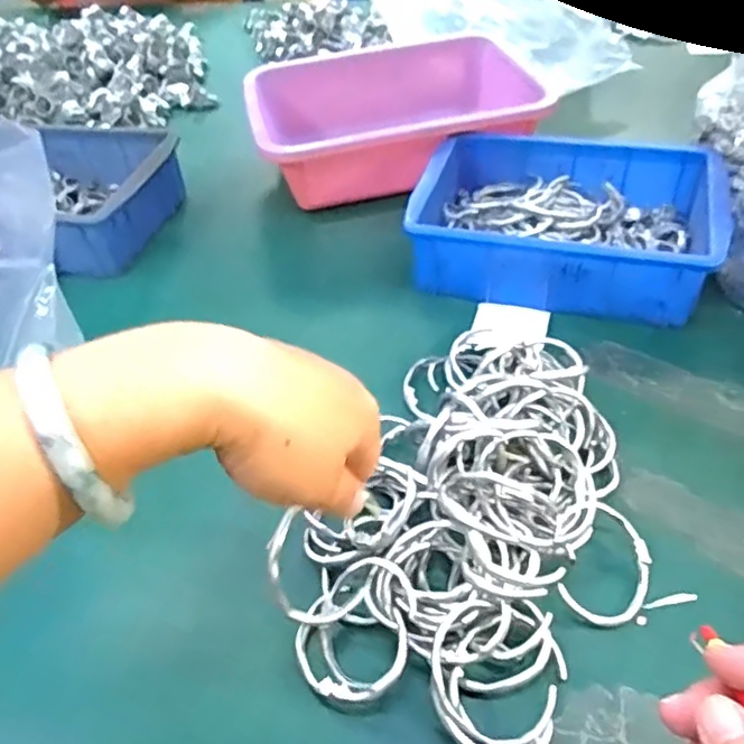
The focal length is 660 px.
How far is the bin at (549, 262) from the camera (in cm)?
58.4
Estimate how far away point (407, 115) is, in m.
0.694
